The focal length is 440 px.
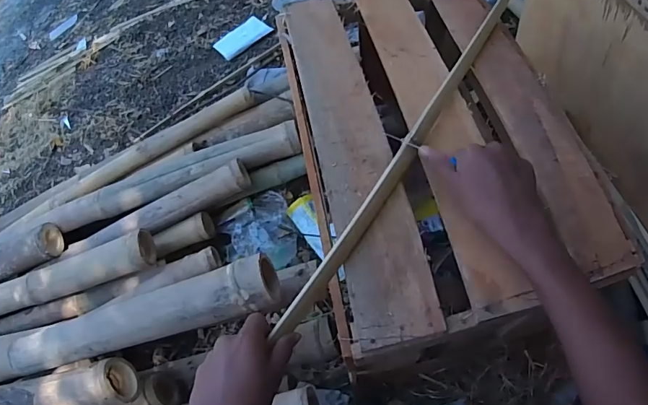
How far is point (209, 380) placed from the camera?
0.348 m

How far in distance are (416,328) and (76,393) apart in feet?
1.887

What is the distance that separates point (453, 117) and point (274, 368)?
1.247 ft

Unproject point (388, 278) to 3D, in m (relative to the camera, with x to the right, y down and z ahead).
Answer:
(0.066, 0.076, 0.441)

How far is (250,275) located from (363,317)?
229 millimetres

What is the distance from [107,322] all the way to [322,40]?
1.832 feet

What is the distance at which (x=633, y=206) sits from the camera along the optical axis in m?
0.718

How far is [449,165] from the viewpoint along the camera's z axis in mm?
449

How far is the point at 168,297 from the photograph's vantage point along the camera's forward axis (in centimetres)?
64.0

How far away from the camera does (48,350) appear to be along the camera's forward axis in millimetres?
665

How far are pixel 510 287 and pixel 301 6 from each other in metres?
0.558

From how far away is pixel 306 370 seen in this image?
799mm

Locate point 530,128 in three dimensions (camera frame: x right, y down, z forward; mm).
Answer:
(269, -96, 528)

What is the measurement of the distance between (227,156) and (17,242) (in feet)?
2.013

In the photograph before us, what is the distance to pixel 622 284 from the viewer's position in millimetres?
644

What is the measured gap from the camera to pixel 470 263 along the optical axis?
17.34 inches

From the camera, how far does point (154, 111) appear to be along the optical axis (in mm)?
1331

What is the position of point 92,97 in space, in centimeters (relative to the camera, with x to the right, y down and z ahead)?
(-88.3, -40.4, 149.8)
